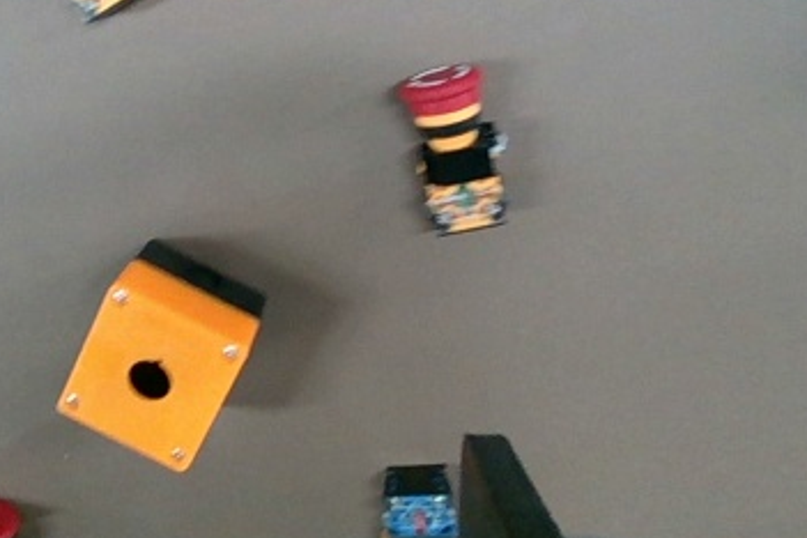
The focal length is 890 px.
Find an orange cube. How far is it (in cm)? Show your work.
Location: (159, 355)
Endpoints: (119, 441), (206, 266)
Size in the image = sqrt((206 - 119)**2 + (441 - 266)**2) = 195 px
Real size ~ 9.6 cm
Distance from the camera = focal length * real size / size in the image = 890 * 9.6 / 195 = 43.8 cm
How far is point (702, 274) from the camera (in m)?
0.436
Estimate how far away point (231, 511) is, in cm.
51.4
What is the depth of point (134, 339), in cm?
42.3
